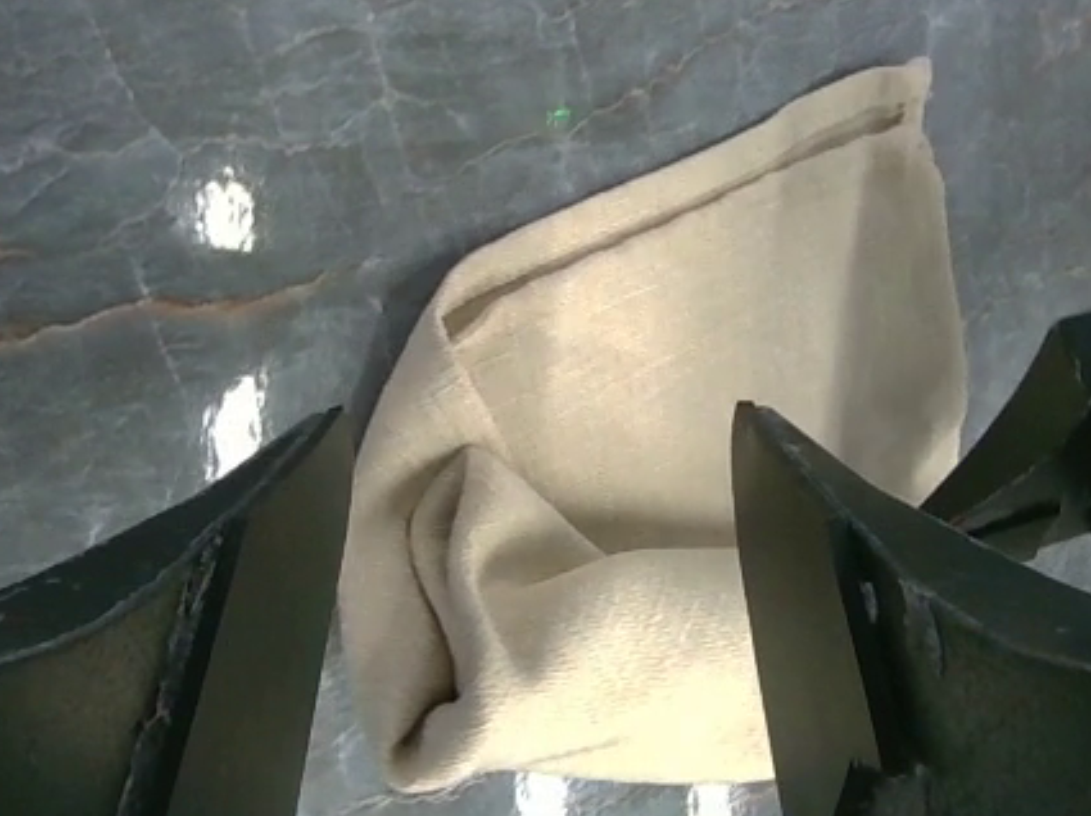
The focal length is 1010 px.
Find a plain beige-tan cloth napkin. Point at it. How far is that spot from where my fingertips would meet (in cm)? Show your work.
Where the fingertips would meet: at (539, 435), depth ~ 14.9 cm
Plain beige-tan cloth napkin: at (545, 619), depth ~ 19.8 cm
Forward = object depth - fingertip depth = 19.8 - 14.9 = 4.9 cm
Right of the fingertips ~ 0.1 cm
Down from the fingertips ~ 4.3 cm
Total distance = sqrt(forward**2 + right**2 + down**2) = sqrt(4.9**2 + 0.1**2 + 4.3**2) = 6.5 cm
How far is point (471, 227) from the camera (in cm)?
20.7
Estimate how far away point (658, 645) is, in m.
0.207
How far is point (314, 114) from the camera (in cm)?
18.3
